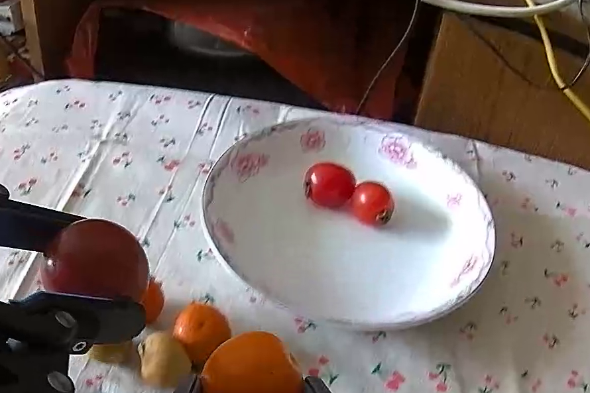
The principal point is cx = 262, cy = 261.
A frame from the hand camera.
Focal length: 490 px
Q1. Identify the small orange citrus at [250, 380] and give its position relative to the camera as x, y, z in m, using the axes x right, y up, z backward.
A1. (-0.001, -0.031, -0.135)

